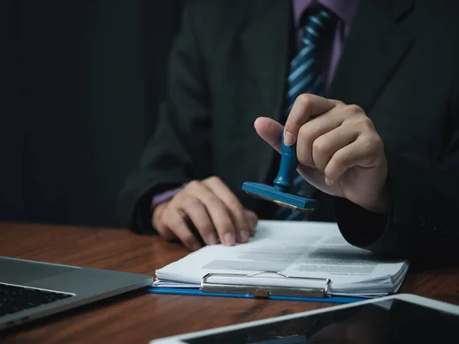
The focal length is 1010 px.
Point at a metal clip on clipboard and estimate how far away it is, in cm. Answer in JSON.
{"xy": [265, 288], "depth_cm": 84.6}
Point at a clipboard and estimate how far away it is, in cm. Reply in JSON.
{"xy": [261, 290], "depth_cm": 84.4}
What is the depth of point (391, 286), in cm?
83.6
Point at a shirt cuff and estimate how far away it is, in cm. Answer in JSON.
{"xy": [165, 196], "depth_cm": 122.6}
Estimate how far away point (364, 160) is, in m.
0.92
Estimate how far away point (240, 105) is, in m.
1.35
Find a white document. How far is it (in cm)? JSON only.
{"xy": [290, 261], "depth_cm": 92.3}
